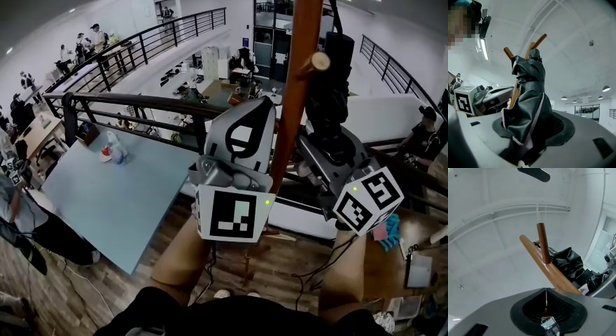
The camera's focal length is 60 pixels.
The surface at (515, 271) appears at a camera distance of 2.91 meters.
The surface at (514, 235) is at a depth of 2.12 meters.
The depth at the surface at (588, 249) is 1.99 meters.
From the camera's viewpoint, the farther of the surface at (514, 288) and the surface at (548, 215) is the surface at (514, 288).
The camera sees the surface at (515, 247) at a depth of 2.34 meters.
The surface at (514, 288) and the surface at (588, 249) are 4.43 meters apart.
The distance between the lens and the surface at (488, 242) is 1.87 meters.
